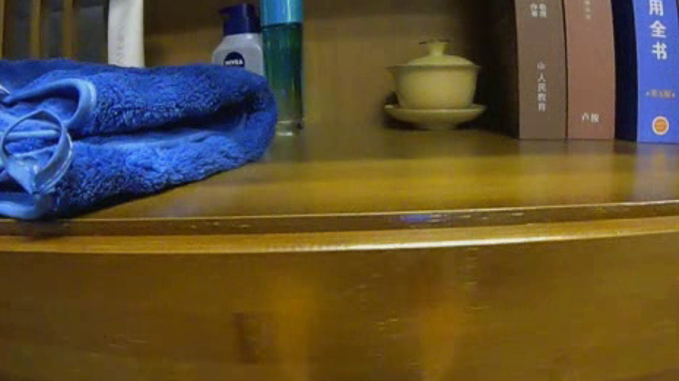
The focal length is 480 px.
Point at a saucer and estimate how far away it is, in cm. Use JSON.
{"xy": [435, 118], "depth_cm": 38.2}
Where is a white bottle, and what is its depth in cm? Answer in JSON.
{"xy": [240, 50], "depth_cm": 40.0}
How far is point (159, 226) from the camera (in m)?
0.141
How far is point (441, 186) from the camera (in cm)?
17.3
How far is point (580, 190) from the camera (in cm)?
15.9
